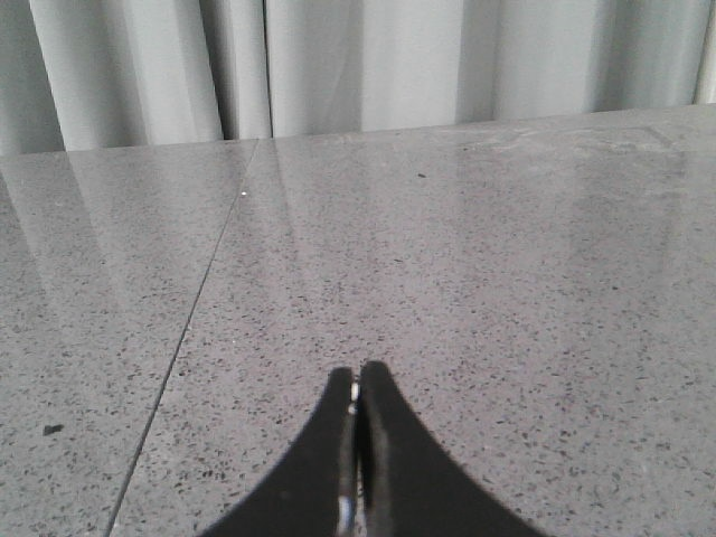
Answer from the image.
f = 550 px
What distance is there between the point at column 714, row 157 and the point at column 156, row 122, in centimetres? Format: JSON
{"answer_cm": 59.7}
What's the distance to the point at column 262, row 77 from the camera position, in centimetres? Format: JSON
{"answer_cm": 65.2}
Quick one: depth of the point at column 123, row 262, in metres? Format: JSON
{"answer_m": 0.376}
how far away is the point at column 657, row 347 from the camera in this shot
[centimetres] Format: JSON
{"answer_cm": 26.0}
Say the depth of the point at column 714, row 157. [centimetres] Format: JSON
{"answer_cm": 51.3}
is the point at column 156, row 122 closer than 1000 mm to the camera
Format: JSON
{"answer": true}
